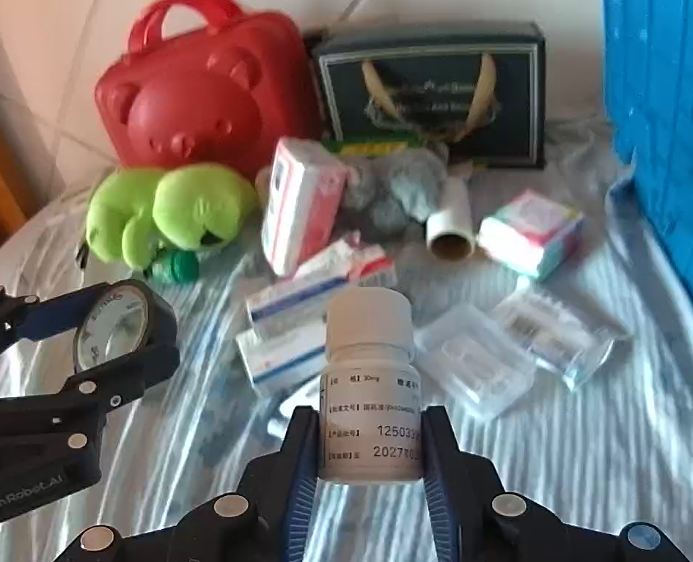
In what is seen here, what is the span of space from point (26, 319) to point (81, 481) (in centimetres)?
9.6

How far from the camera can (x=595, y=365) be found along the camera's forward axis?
0.301m

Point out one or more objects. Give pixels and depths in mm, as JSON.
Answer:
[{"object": "dark gift bag", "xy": [438, 94], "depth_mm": 504}, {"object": "tissue pack", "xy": [533, 234], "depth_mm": 380}, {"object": "cardboard tube", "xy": [449, 226], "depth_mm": 421}, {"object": "tape roll", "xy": [115, 325], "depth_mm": 197}, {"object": "white pill bottle", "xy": [369, 380], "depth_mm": 112}]

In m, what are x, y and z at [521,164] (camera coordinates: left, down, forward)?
(-0.222, -0.151, 0.538)

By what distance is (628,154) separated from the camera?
37.9cm

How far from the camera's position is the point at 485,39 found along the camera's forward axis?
1.461 ft

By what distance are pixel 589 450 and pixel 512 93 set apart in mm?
402

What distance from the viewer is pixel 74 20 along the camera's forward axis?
0.632 metres

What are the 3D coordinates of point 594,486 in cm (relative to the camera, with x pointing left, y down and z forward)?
(-16.2, 13.4, 24.3)

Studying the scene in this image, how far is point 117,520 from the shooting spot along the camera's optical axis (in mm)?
289

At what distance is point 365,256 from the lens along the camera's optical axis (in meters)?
0.403

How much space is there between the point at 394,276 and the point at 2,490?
0.360 meters

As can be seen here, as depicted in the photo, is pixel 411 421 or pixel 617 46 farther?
pixel 617 46

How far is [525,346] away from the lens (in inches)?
12.99

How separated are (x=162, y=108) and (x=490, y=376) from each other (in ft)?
1.614

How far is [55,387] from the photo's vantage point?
0.406 m

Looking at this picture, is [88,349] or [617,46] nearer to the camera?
[88,349]

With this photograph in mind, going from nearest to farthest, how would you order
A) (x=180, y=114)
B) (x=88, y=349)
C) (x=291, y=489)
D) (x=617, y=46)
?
(x=291, y=489), (x=88, y=349), (x=617, y=46), (x=180, y=114)
